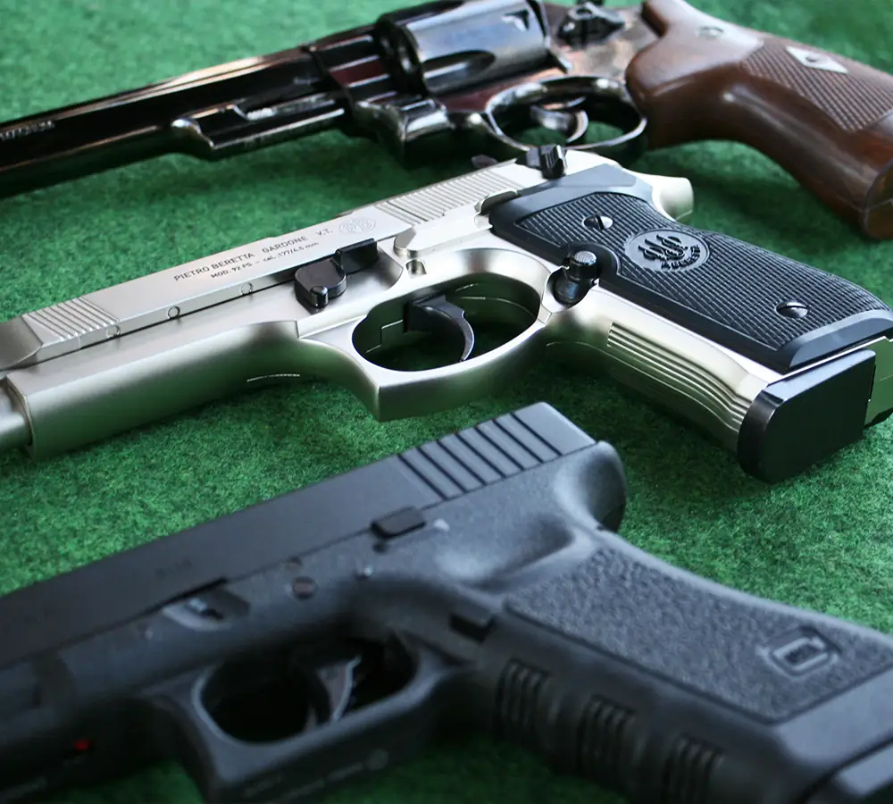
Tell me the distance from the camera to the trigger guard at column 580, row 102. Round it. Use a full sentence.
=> Along the camera's viewing axis, the trigger guard at column 580, row 102 is 57 cm out.
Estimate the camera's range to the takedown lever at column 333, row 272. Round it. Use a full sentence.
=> The depth at the takedown lever at column 333, row 272 is 47 cm.
